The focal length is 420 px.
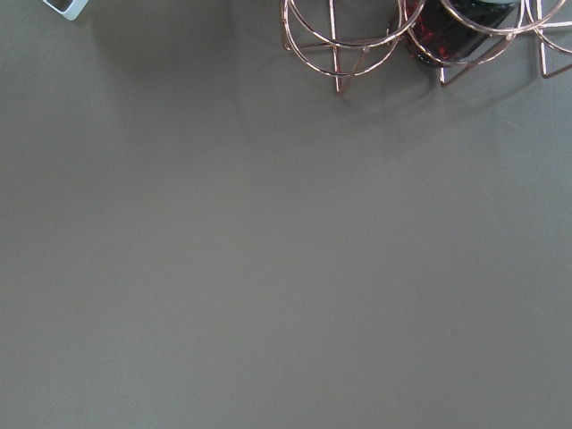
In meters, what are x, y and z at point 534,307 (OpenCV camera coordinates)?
(0.220, 0.080, 0.367)

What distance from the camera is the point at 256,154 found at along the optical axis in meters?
0.364

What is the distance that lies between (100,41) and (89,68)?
0.99 inches

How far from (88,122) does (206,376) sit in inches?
9.75

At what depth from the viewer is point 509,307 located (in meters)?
0.367

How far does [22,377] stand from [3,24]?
1.029 ft

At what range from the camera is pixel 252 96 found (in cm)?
36.2

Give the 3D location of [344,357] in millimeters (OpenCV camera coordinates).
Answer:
(52, 125, 369)

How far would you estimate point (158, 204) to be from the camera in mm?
366

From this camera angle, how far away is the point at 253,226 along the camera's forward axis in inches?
14.42

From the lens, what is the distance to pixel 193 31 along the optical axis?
0.361 meters

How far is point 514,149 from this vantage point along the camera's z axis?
36.2cm

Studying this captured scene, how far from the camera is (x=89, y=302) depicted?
36.9 cm

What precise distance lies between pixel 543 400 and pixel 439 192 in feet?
0.686

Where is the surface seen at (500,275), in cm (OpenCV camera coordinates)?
(18.8, 5.2, 36.6)

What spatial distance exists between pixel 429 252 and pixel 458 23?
184 mm

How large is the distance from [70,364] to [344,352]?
0.805ft

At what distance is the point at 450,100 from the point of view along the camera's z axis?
36.1 centimetres
